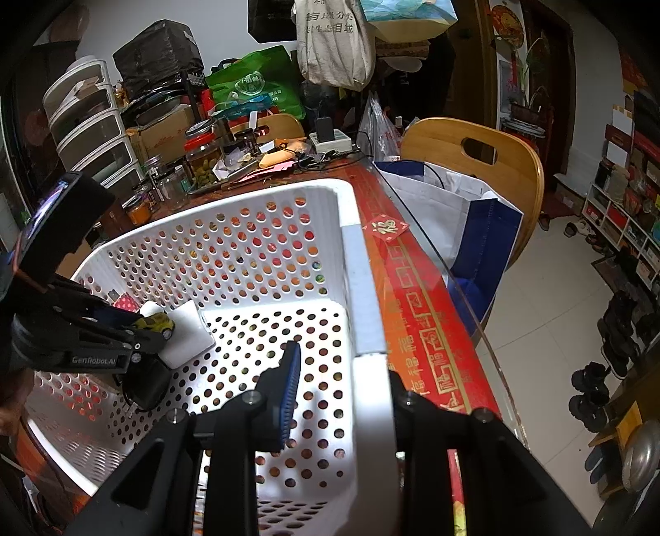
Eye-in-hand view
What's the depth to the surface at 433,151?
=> 55.7cm, roughly.
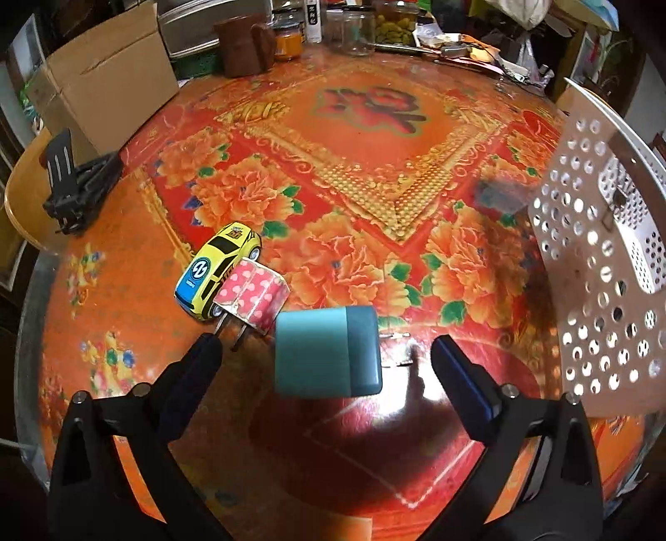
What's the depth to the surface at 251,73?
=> 35.5cm, roughly.
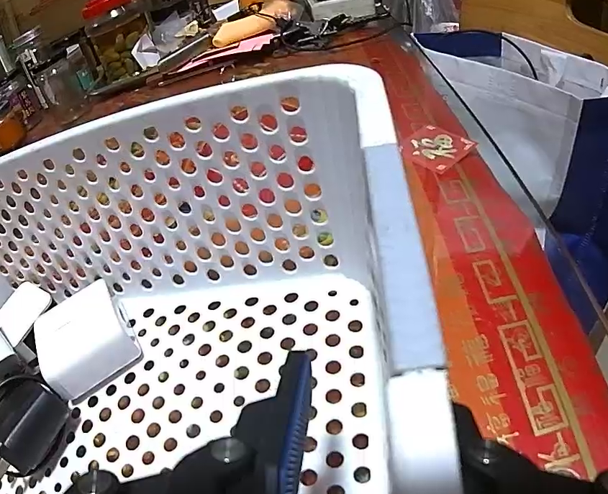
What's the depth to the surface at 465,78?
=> 47.1cm, roughly.
